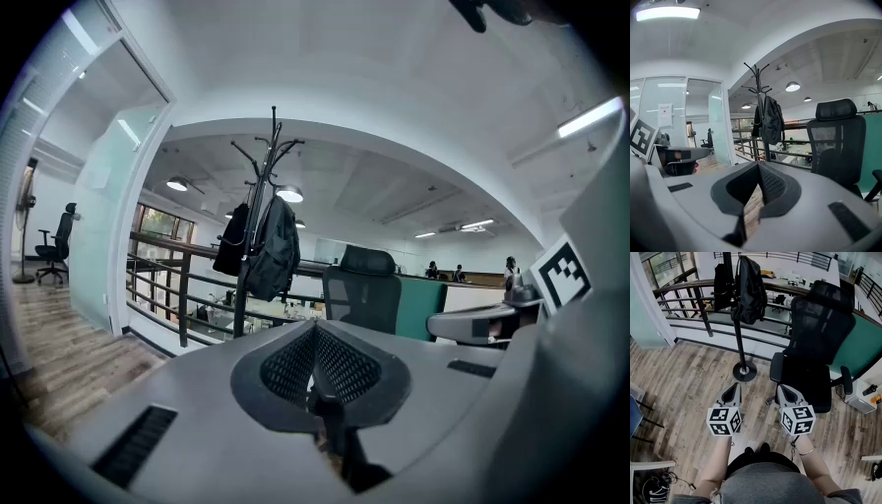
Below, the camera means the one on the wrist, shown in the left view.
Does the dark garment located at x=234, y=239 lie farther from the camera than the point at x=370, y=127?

Nope.

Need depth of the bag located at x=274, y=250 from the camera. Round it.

Approximately 52 centimeters.

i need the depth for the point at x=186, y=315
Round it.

Approximately 92 centimeters.

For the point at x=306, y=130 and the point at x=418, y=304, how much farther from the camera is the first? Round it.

Approximately 15 centimeters.

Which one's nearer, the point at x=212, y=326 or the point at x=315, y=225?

The point at x=212, y=326.

